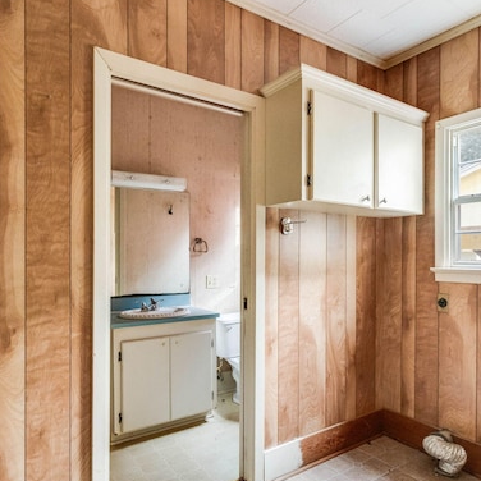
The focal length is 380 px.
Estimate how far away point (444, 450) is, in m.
2.191
